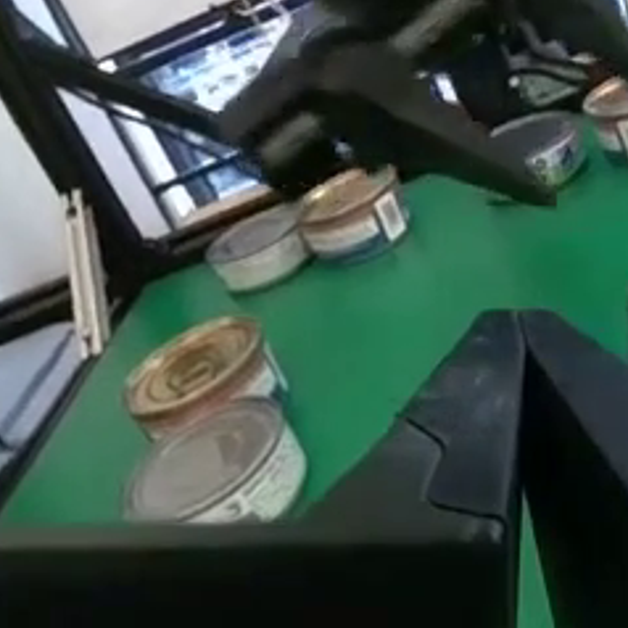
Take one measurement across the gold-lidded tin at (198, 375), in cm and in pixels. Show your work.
Actual span ≈ 8.4 cm
Opposite edges: (124, 399), (270, 352)
Span in pixels = sqrt((270 - 124)^2 + (399 - 352)^2) = 153 px
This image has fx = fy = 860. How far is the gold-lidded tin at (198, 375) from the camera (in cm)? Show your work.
Depth = focal length * actual span / span in pixels = 860 * 8.4 / 153 = 47.2 cm
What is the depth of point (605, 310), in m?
0.441
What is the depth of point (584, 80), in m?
0.745
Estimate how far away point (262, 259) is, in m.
0.645
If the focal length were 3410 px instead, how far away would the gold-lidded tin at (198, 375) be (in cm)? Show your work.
Depth = focal length * actual span / span in pixels = 3410 * 8.4 / 153 = 187.2 cm
